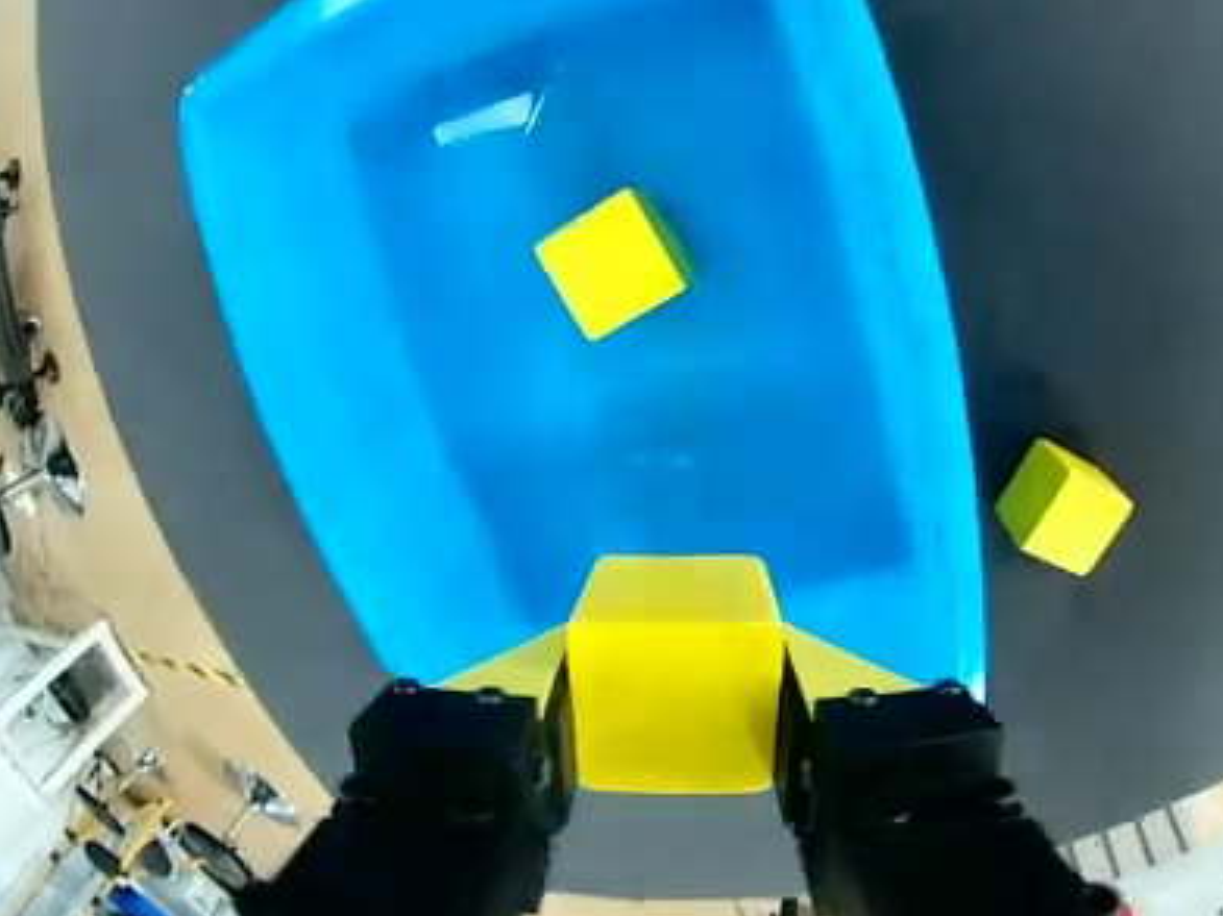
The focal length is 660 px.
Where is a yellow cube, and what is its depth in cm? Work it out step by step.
Pixel: (614, 264)
Endpoints: (560, 296), (667, 231)
Apparent span = sqrt((667 - 560)^2 + (296 - 231)^2) = 125 px
True span: about 3.3 cm
Distance = focal length * true span / apparent span = 660 * 3.3 / 125 = 17.4 cm
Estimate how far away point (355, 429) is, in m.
0.183
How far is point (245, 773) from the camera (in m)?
1.707
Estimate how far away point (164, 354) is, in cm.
24.1
